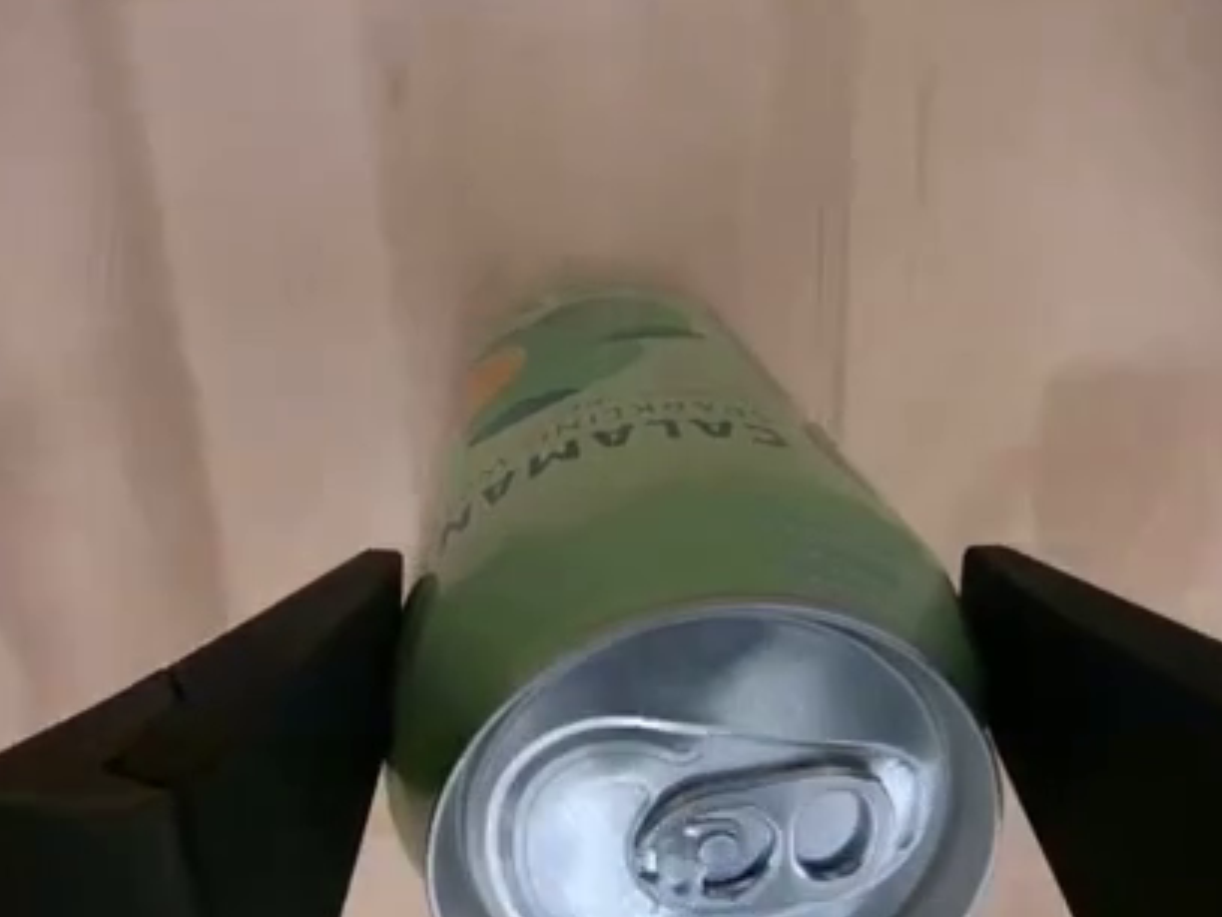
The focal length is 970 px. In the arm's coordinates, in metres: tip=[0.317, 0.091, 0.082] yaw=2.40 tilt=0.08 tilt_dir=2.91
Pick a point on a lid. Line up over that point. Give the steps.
Lid: at (699, 801)
Where the gripper would land: (704, 581)
Offset right in the picture ~ -0.005 m
Offset up in the picture ~ -0.008 m
Picture right, in the arm's axes = (cos(yaw), sin(yaw)) = (cos(2.40), sin(2.40)) = (-0.737, 0.675)
Picture up, in the arm's axes = (-sin(yaw), cos(yaw)) = (-0.675, -0.737)
Move = offset right * picture right + offset up * picture up = -0.005 * (-0.737, 0.675) + (-0.008) * (-0.675, -0.737) = (0.009, 0.003) m
Target = tip + move = (0.317, 0.091) + (0.009, 0.003) = (0.326, 0.094) m
Distance to move = sqrt(0.009**2 + 0.003**2) = 0.009 m
Lined up before moving (within 0.02 m)? 0.009 < 0.02, so yes
